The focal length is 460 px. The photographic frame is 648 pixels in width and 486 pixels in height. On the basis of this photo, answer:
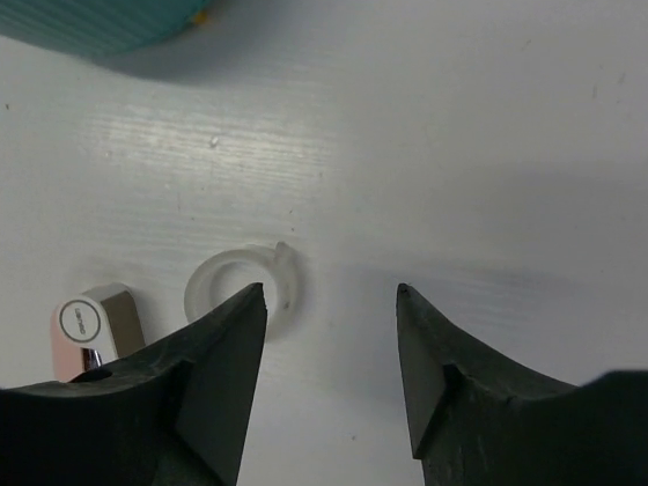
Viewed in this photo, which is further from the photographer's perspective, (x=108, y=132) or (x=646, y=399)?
(x=108, y=132)

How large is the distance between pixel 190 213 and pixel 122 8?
96 millimetres

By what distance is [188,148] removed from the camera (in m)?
0.226

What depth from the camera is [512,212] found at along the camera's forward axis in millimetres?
212

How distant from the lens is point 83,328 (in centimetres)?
21.7

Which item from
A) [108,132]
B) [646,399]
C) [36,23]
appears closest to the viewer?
[646,399]

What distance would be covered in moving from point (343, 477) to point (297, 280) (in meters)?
0.108

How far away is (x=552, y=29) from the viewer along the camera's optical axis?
199 millimetres

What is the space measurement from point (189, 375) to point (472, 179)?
171mm

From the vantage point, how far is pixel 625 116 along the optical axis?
0.657ft

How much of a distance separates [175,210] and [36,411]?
0.194 meters

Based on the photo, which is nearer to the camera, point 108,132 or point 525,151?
point 525,151

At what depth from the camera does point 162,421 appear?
0.070 m

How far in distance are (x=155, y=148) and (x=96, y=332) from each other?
0.303ft

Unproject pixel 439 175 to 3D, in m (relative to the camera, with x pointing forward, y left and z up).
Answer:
(0.214, -0.055, 0.032)

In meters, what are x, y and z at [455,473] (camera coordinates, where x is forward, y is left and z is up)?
(0.069, -0.020, -0.035)

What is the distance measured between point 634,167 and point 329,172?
0.470ft

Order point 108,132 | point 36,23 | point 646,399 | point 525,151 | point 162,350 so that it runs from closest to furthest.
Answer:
point 646,399 < point 162,350 < point 36,23 < point 525,151 < point 108,132

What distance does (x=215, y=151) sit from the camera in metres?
0.225

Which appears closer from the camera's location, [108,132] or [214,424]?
[214,424]

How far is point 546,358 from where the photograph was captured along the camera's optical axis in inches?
8.60

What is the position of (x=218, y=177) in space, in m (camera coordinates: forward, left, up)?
(0.226, 0.052, 0.032)

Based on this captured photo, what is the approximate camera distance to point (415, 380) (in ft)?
0.334
